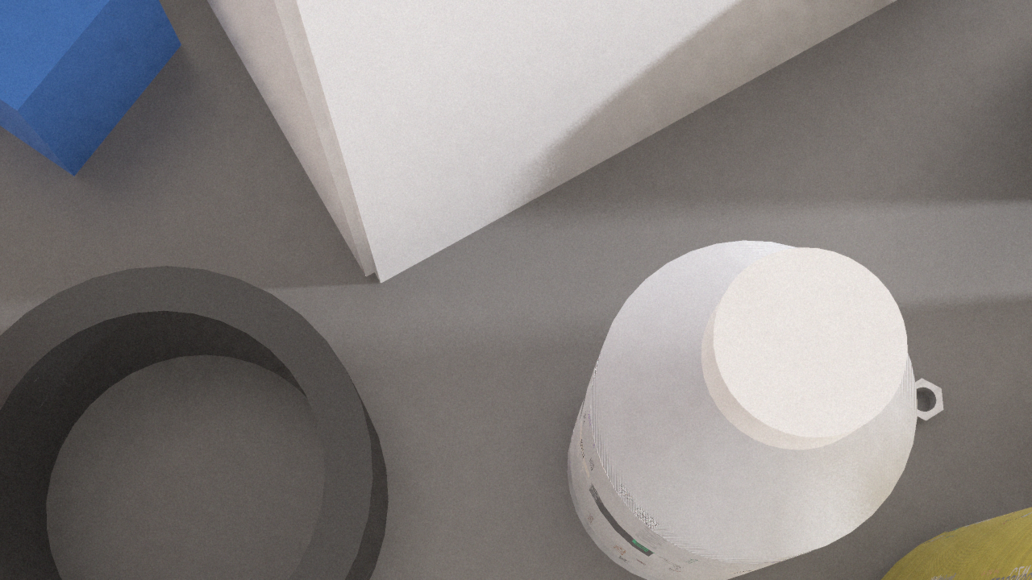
[request] camera to the spot at <568, 59> distance pls
A) 48 inches B) 12 inches C) 30 inches D) 19 inches
[reply] B
[request] camera to the bottle at <742, 412> distance pls
A) 5 inches B) 2 inches C) 3 inches D) 8 inches
[reply] D
[request] camera to the spot at <285, 121> distance pls
A) 8 inches B) 14 inches
[reply] B
